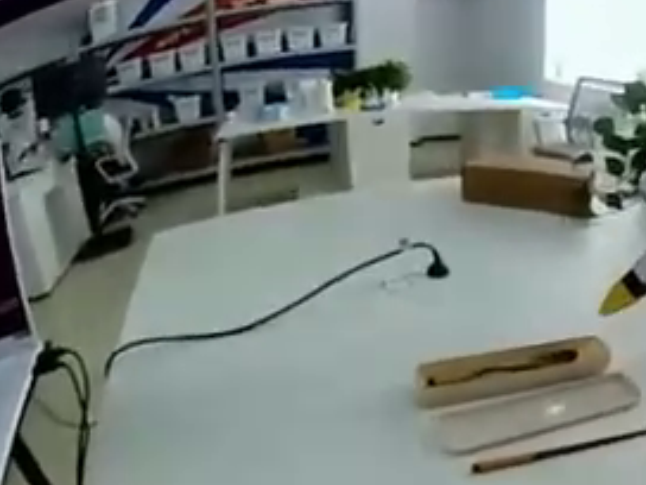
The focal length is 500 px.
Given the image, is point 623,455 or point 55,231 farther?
point 55,231

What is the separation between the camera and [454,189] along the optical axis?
1.299m

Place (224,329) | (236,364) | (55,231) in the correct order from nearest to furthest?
(236,364) → (224,329) → (55,231)

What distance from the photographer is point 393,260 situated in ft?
2.951

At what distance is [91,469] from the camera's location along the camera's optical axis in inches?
19.76

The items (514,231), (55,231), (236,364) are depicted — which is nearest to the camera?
(236,364)

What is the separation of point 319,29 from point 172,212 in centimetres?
262.1

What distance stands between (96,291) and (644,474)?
3.495m

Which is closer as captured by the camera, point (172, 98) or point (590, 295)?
point (590, 295)

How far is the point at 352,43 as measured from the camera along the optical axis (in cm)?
565.9

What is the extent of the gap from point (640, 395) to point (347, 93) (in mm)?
3545

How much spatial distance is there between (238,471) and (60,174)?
4.320m

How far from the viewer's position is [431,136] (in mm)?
5094

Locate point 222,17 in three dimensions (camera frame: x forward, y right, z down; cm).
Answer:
(554.3, -135.3, -268.3)

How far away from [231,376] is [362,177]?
2.775 m

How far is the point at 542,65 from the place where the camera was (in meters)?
4.361

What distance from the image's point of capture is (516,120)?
346.4 cm

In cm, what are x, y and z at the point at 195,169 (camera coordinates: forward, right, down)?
(575.5, -151.1, -87.7)

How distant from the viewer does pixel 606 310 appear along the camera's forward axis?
46.4cm

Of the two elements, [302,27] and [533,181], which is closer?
[533,181]

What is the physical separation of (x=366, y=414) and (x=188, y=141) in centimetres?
563.1

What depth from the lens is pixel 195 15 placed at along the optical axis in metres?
5.596

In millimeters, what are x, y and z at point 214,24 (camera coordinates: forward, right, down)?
(5522, -1420, -2583)
